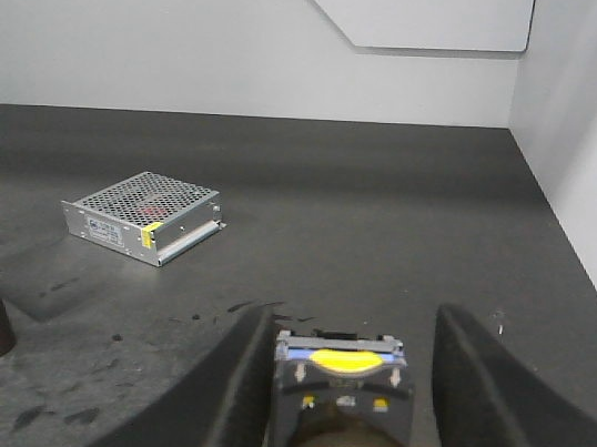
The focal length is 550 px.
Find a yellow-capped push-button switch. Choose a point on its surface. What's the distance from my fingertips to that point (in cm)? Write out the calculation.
Where the fingertips would meet: at (355, 347), depth: about 12.0 cm
Yellow-capped push-button switch: at (339, 361), depth: about 10.4 cm
Forward = object depth - fingertip depth = 10.4 - 12.0 = -1.6 cm
Right of the fingertips: about -0.3 cm
Down from the fingertips: about -0.1 cm
Distance = sqrt(forward^2 + right^2 + down^2) = sqrt((-1.6)^2 + (-0.3)^2 + (-0.1)^2) = 1.6 cm
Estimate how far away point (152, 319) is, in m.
0.46
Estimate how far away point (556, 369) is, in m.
0.42
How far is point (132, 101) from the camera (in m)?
0.96
